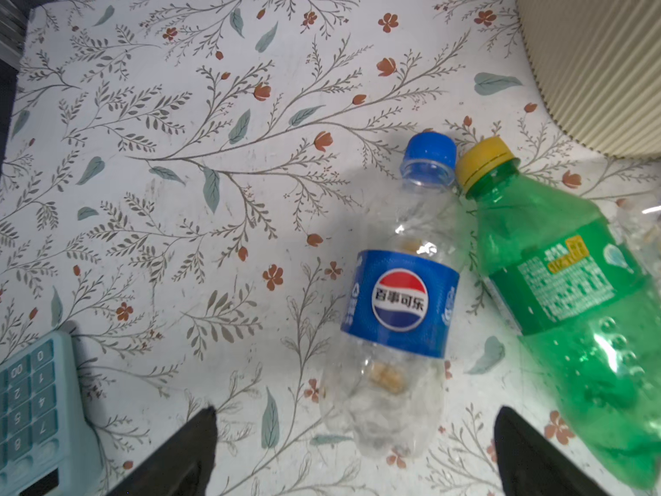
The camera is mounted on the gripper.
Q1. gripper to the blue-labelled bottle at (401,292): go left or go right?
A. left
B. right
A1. B.

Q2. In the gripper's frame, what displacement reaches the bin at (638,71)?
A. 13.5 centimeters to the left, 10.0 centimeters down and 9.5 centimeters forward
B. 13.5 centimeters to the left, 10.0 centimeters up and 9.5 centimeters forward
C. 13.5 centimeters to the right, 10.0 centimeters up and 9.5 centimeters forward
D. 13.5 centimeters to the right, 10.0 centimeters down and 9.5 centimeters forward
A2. C.

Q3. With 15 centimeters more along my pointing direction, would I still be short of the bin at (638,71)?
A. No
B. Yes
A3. A.

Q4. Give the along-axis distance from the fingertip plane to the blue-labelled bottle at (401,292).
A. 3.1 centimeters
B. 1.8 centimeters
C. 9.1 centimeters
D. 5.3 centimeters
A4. D.

